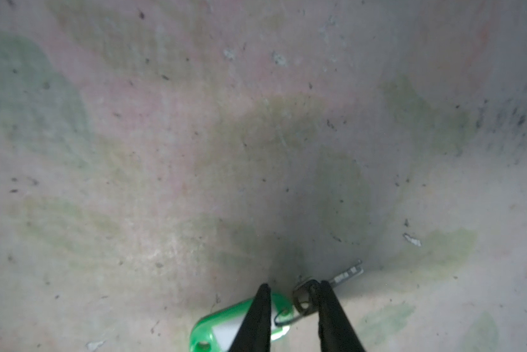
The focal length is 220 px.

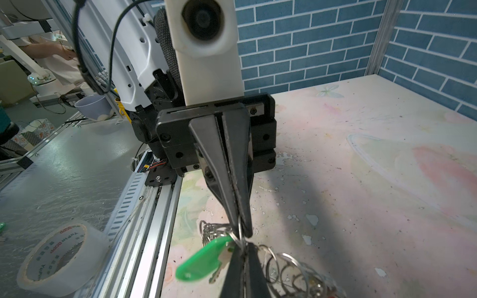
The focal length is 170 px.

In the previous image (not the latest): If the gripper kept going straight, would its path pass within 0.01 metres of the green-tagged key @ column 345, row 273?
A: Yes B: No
B
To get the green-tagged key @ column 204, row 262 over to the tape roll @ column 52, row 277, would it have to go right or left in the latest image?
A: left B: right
A
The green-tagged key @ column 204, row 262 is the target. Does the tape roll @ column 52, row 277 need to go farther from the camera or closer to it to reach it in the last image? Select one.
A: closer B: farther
A
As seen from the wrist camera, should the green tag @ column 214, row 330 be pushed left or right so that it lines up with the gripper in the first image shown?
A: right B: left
A
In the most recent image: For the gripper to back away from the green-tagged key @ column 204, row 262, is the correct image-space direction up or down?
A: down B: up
B
